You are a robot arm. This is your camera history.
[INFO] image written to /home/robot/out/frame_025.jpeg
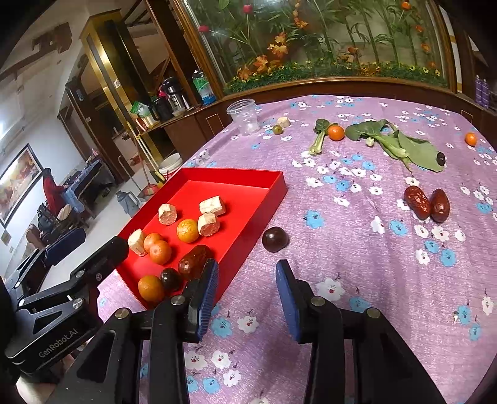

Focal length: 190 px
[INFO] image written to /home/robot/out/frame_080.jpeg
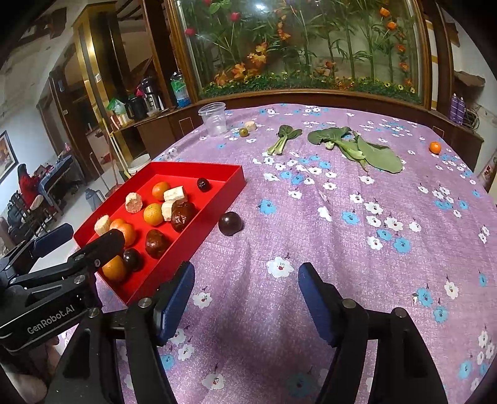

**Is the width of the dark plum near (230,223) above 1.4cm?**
yep

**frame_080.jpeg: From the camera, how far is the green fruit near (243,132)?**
approx. 44.0cm

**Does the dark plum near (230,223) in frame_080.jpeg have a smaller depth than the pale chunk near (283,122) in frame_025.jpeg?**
yep

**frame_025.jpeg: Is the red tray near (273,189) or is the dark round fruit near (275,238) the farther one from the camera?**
the red tray

